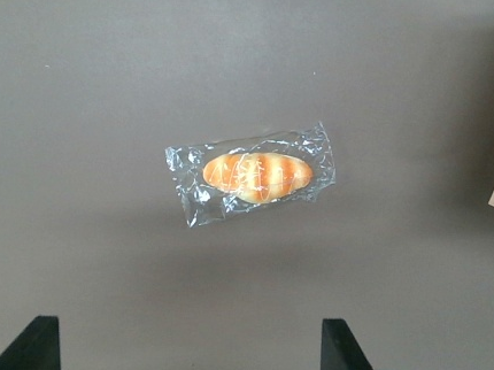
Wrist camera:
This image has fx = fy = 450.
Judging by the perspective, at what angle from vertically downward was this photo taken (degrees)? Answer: ~10 deg
